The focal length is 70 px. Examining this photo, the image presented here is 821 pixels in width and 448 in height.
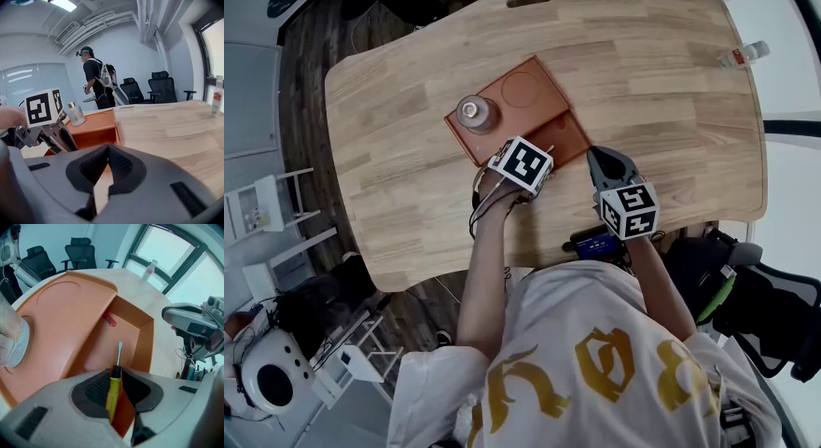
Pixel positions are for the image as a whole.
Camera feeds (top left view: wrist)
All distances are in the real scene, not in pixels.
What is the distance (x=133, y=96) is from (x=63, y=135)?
5.141 ft

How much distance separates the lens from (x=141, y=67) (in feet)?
4.983

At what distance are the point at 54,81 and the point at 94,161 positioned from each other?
2.620 metres

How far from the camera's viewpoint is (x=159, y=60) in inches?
50.26

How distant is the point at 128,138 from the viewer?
23.2cm

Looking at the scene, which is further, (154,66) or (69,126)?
(154,66)

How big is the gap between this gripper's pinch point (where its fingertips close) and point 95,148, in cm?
2.0

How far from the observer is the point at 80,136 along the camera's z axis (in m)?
0.229

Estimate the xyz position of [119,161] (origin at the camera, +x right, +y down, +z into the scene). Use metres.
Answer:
(0.010, 0.065, 0.075)

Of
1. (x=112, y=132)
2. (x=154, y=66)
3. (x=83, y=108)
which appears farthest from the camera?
(x=83, y=108)

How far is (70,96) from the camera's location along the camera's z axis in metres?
2.232

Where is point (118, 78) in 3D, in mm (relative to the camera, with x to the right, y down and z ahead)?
(210, -985, 1848)

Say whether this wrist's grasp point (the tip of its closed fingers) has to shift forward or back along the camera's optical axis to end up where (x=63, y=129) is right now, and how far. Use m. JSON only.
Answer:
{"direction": "forward", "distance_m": 0.054}

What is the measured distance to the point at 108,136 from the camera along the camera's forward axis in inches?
9.73

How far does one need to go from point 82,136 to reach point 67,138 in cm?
7.4

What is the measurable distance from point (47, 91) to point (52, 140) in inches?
3.93

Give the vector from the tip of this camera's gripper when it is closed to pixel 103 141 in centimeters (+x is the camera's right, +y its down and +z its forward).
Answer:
(-1.7, 5.6, 12.7)

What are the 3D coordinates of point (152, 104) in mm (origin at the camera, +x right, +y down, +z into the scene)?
(301, -54, 457)

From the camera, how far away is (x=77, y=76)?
2081mm

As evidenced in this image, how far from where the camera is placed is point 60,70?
5.683 ft

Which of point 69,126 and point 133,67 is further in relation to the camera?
point 133,67

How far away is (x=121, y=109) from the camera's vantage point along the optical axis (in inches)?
19.78

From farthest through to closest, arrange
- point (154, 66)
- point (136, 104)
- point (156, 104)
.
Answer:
point (154, 66), point (136, 104), point (156, 104)

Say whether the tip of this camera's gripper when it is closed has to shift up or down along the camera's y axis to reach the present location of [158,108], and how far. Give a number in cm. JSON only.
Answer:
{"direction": "up", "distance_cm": 7.7}

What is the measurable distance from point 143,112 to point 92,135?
0.317 metres

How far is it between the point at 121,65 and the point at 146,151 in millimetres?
2081

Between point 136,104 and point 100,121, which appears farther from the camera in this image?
point 136,104
